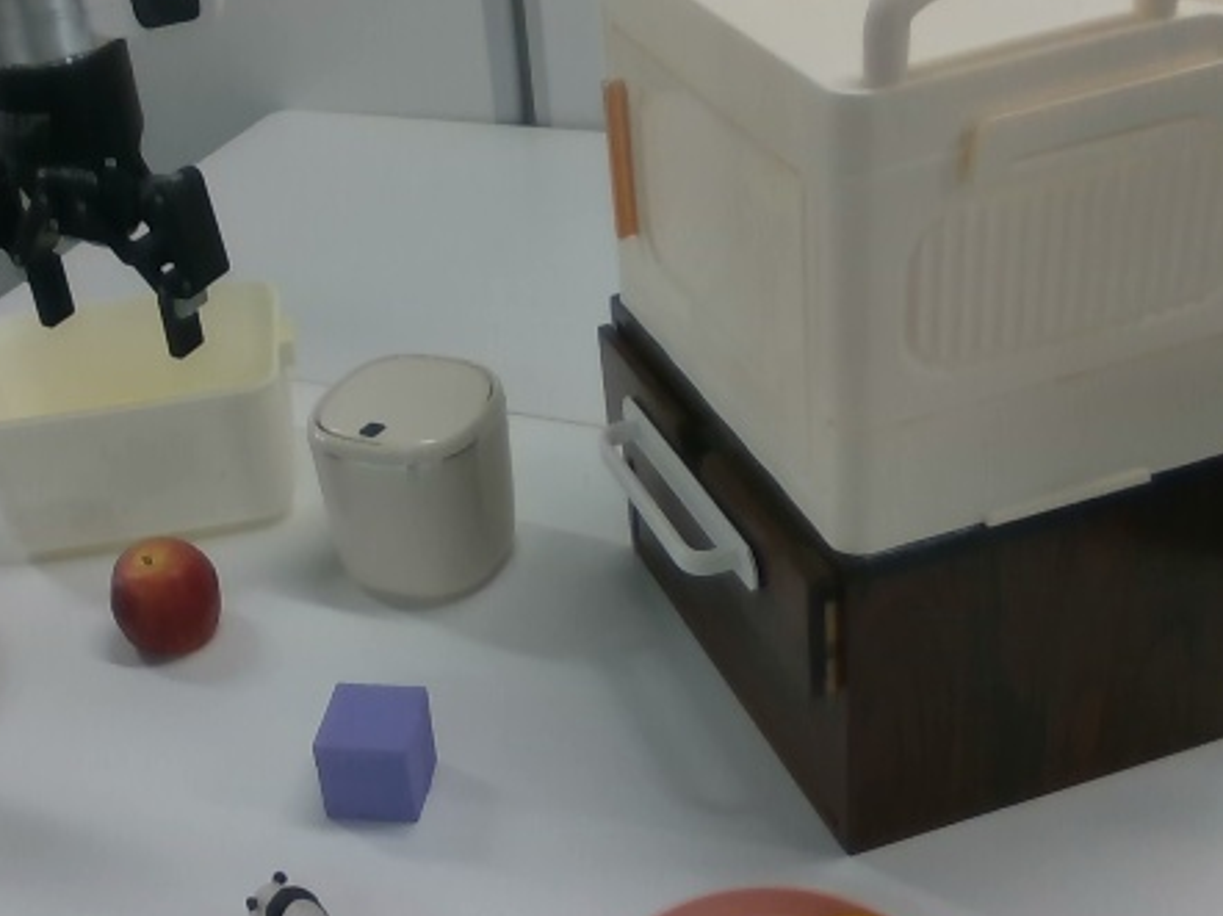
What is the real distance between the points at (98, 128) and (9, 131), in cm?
4.3
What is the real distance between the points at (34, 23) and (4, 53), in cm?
2.2
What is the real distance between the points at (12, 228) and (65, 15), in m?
0.171
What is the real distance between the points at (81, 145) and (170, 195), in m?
0.048
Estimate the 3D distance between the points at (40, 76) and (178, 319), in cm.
14.1
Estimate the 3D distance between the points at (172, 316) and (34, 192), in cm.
9.3
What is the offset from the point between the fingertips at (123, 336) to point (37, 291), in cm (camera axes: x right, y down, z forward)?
-4.7, -2.4, -0.1
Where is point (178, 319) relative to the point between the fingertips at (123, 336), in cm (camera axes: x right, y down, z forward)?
3.7, -0.5, -4.1
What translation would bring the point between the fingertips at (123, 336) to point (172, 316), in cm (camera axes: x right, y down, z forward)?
3.5, -0.6, -4.4
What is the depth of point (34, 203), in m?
0.864
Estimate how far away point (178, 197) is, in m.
0.828
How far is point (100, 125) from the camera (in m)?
0.817
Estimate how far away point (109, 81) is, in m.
0.813
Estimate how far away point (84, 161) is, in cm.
82.1
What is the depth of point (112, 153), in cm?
82.7
